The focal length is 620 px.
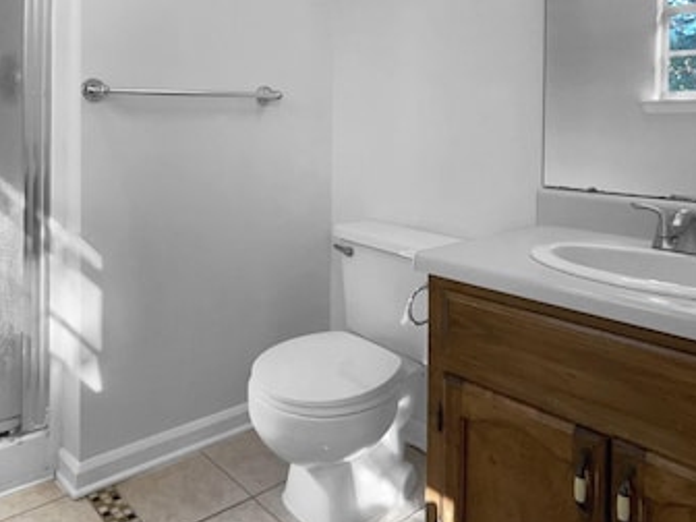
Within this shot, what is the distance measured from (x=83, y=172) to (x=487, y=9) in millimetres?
1268

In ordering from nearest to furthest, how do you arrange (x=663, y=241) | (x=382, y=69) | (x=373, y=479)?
1. (x=663, y=241)
2. (x=373, y=479)
3. (x=382, y=69)

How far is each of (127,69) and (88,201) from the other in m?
0.41

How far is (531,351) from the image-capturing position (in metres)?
1.25

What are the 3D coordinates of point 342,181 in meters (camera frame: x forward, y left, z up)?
(2.37, 0.03, 0.30)

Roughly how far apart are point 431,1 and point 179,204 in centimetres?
102

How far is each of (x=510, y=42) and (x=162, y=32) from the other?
1.02m

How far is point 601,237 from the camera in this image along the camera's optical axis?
1654 millimetres

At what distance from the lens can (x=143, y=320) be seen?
6.27 feet

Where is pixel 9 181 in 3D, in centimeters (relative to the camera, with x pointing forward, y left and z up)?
(168, 99, 23)

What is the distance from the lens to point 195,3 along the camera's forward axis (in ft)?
6.19

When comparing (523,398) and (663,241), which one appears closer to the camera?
(523,398)

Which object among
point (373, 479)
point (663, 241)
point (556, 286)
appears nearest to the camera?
point (556, 286)

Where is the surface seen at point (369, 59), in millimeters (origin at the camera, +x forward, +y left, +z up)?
(2207, -64, 714)

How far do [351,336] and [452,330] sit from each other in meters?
0.66

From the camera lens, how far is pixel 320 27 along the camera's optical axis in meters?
2.27

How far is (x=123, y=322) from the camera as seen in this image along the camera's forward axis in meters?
1.86

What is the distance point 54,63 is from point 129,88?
0.23 m

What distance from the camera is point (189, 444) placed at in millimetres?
2071

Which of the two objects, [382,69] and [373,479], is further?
[382,69]

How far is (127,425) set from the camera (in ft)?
6.24

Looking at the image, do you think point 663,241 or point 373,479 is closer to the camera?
point 663,241

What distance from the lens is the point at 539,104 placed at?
70.9 inches
